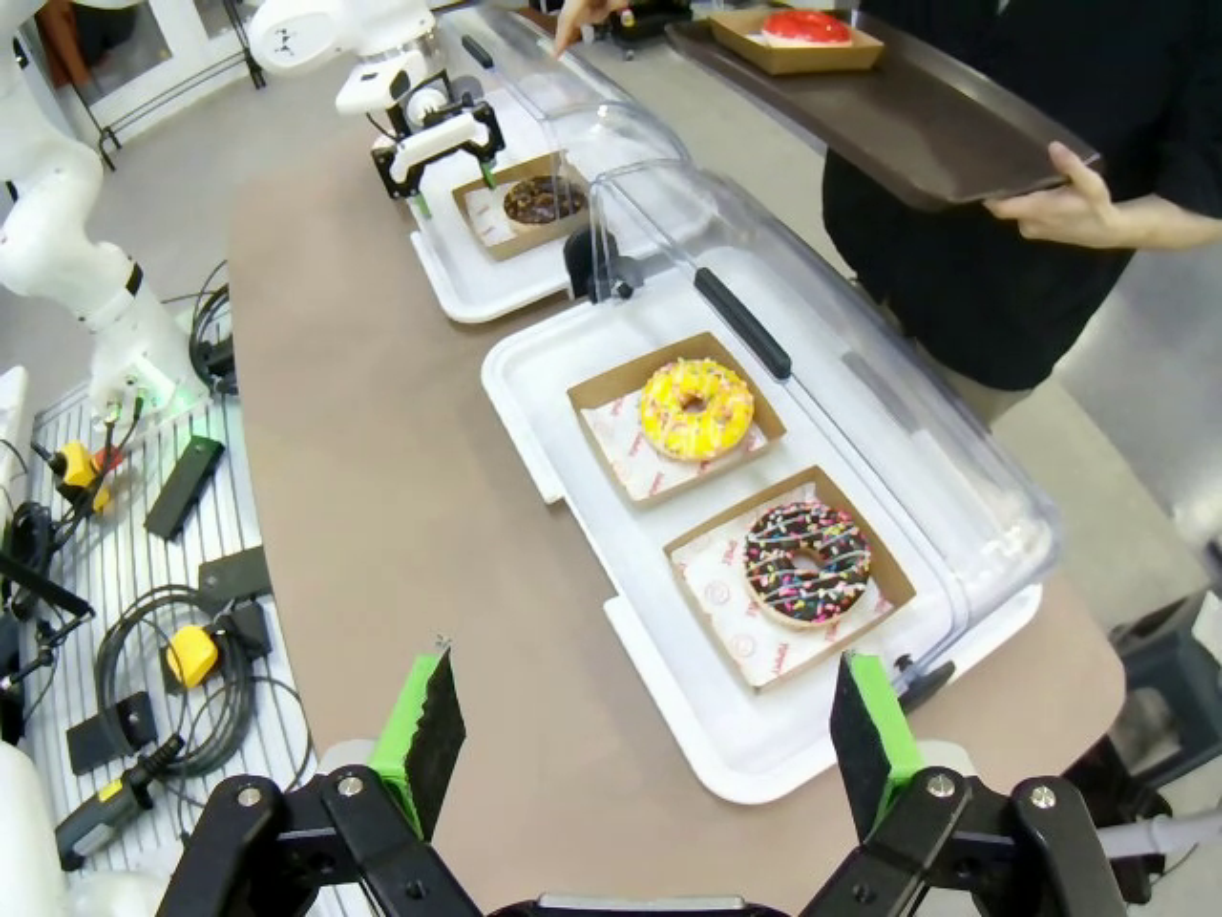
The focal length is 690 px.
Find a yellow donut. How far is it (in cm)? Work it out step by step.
Pixel: (697, 405)
Opposite edges: (640, 409), (753, 409)
Size in the image = 753 - 640 = 113 px
Real size ~ 9.4 cm
Depth = focal length * real size / size in the image = 690 * 9.4 / 113 = 57.4 cm
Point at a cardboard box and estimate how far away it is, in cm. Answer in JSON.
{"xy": [604, 400], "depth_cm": 60.4}
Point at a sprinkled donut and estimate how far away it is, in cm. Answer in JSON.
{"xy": [799, 597], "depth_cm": 46.4}
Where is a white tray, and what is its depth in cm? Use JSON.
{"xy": [753, 746], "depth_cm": 44.5}
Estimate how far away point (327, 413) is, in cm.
65.1
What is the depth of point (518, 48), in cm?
63.2
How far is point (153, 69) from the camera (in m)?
2.834
